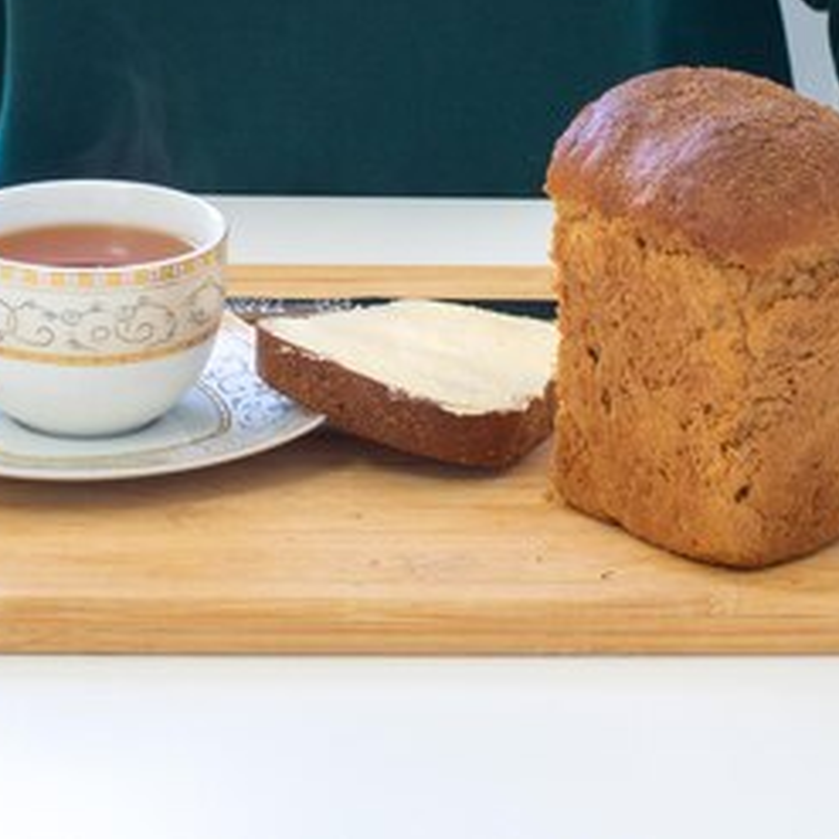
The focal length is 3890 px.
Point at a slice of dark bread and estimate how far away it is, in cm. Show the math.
Position in the image: (419, 378)
Opposite edges: (259, 351), (551, 399)
Size in pixels = sqrt((551 - 259)^2 + (399 - 351)^2) = 296 px
Actual size ≈ 9.4 cm
Distance = focal length * actual size / size in pixels = 3890 * 9.4 / 296 = 123.5 cm
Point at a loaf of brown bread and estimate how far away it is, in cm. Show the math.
Position in the image: (735, 317)
Opposite edges: (708, 69), (765, 562)
Size in pixels = sqrt((765 - 708)^2 + (562 - 69)^2) = 496 px
Actual size ≈ 14.9 cm
Distance = focal length * actual size / size in pixels = 3890 * 14.9 / 496 = 116.9 cm
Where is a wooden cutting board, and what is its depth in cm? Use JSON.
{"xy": [259, 545], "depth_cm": 115.9}
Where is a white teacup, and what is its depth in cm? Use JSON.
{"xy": [76, 310], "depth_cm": 119.5}
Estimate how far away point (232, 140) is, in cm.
165.2
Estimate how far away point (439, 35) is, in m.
1.625
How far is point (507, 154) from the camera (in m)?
1.654
